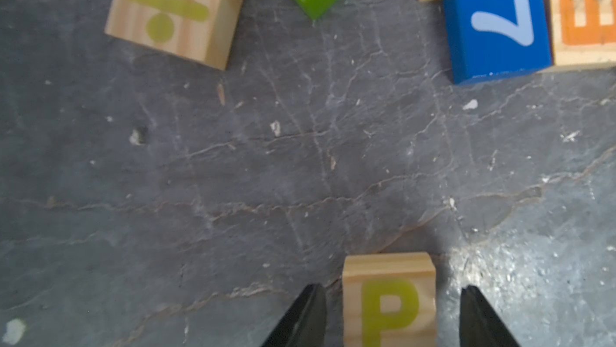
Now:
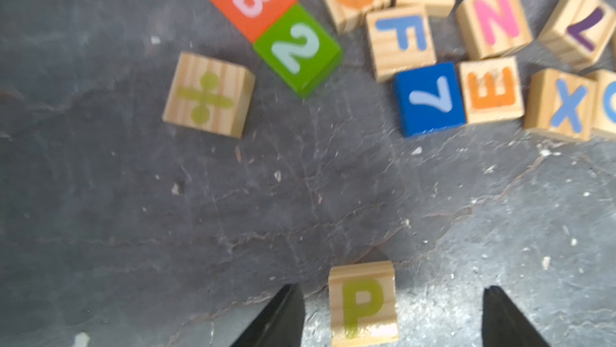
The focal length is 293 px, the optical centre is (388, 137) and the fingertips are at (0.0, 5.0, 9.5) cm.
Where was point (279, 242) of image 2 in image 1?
[275, 219]
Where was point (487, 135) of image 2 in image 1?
[570, 89]
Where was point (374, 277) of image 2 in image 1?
[406, 277]
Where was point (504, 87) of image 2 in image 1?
[612, 15]
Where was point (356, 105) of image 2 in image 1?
[388, 33]
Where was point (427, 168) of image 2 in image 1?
[484, 129]
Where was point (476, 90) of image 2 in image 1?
[571, 16]
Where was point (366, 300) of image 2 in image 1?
[395, 308]
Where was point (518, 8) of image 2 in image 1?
out of view
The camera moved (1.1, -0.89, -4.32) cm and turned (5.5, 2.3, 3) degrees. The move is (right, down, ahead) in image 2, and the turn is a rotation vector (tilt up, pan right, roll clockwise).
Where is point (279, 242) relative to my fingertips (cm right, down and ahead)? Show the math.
Match in image 1: (275, 219)
Lens distortion: small
Without the rotation = (275, 219) rotated by (-5.5, -2.3, -3) degrees = (263, 258)
Disparity in x = 263 - 279 = -16 px
Pixels from centre = 263 - 388 = -125 px
Depth = (focal length × move right - pixels from centre × move ahead) / disparity = (293 × 1.1 - (-125) × (-4.32)) / (-16) = (322.3 - 540) / (-16) = -217.7 / (-16) = 13.6 cm
Right of the camera ≈ -5.1 cm
Down from the camera ≈ 4.6 cm
Offset = (right, down, depth) - fingertips = (-5.1, 4.6, 13.6) - (0.0, 5.0, 9.5) = (-5.1, -0.4, 4.1) cm
Between the fingers? no
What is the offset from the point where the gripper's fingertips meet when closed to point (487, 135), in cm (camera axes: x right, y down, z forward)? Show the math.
Match in image 1: (570, 89)
Lens distortion: small
Without the rotation = (570, 89) rotated by (-5.5, -2.3, -3) degrees = (550, 110)
Disparity in x = 550 - 487 = 63 px
Pixels from centre = 550 - 388 = 162 px
Depth = (focal length × move right - pixels from centre × move ahead) / disparity = (293 × 1.1 - 162 × (-4.32)) / 63 = (322.3 - (-699.84)) / 63 = 1022.14 / 63 = 16.2 cm
Right of the camera = (x - centre x) × depth / focal length = (487 - 388) × 16.2 / 293 = 5.5 cm
Down from the camera = (y - centre y) × depth / focal length = (135 - 137) × 16.2 / 293 = -0.1 cm
Offset = (right, down, depth) - fingertips = (5.5, -0.1, 16.2) - (0.0, 5.0, 9.5) = (5.5, -5.1, 6.7) cm
Between the fingers? no
